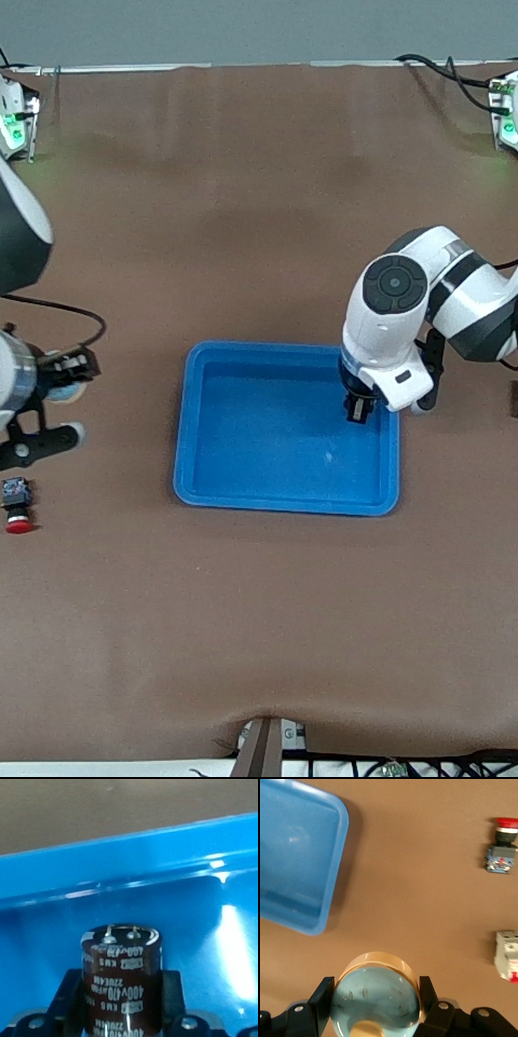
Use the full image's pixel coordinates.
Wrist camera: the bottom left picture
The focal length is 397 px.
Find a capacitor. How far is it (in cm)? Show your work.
Pixel: (120, 994)
Opposite edges: (84, 997), (161, 996)
Apparent size = sqrt((161 - 84)^2 + (997 - 996)^2) = 77 px
Actual size: about 2.7 cm
Distance = focal length * actual size / apparent size = 397 * 2.7 / 77 = 13.9 cm
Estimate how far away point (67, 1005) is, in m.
0.132
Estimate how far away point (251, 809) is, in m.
0.163
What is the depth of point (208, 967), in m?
0.171
